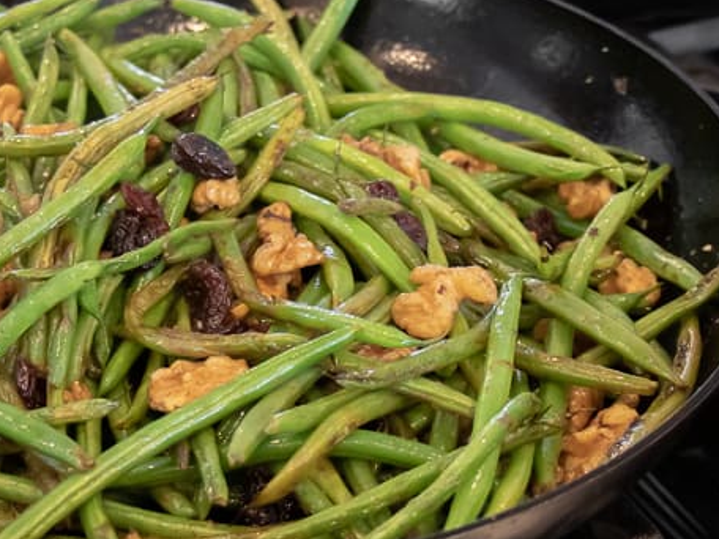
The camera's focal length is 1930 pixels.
[request] The toasted walnut seen at (440, 298) — real length?
[reply] The object referred to as the toasted walnut seen at (440, 298) is roughly 3.0 cm long.
[request] Would a ruler show the toasted walnut seen at (440, 298) as wider than 4 cm? Yes or no?
[reply] No.
[request] How far into the scene is the toasted walnut seen at (440, 298), counting from the camera?
[reply] The distance between the lens and the toasted walnut seen at (440, 298) is 54.0 cm.
